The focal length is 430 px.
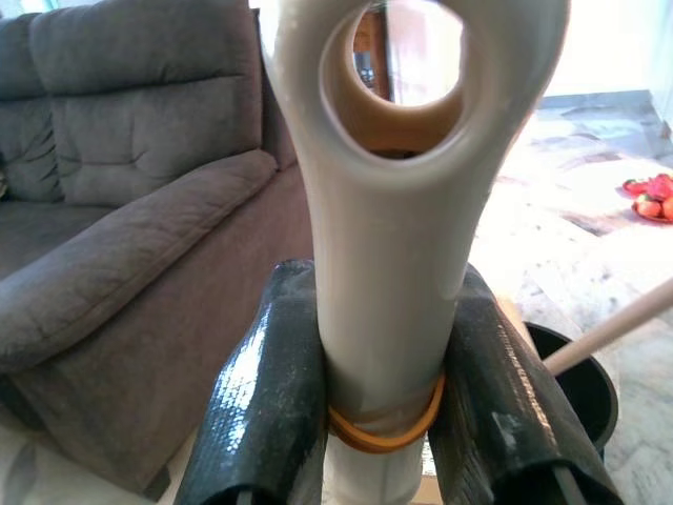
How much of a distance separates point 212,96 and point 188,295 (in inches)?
17.71

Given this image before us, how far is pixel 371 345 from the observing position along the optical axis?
2.38 inches

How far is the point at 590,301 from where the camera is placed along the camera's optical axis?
1164 millimetres

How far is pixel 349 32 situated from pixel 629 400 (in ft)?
3.59

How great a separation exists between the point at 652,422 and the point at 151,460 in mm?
992

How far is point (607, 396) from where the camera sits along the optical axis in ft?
2.11

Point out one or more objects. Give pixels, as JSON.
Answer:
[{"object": "broom handle", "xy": [384, 242]}]

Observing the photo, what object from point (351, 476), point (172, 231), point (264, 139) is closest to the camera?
point (351, 476)

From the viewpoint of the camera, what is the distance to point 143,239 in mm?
779

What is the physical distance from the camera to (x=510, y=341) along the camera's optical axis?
6.8 cm

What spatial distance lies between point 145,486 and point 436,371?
3.217 feet

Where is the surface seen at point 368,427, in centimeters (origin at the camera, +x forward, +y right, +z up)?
(6.8, 0.5, -2.8)

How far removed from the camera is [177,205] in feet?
2.77

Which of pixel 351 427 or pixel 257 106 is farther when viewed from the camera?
pixel 257 106

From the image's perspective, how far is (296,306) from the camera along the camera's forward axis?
0.217 ft

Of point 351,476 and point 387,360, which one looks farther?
point 351,476

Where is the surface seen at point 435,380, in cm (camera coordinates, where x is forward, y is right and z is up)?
(6.6, 1.5, -2.0)

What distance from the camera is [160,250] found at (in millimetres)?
782
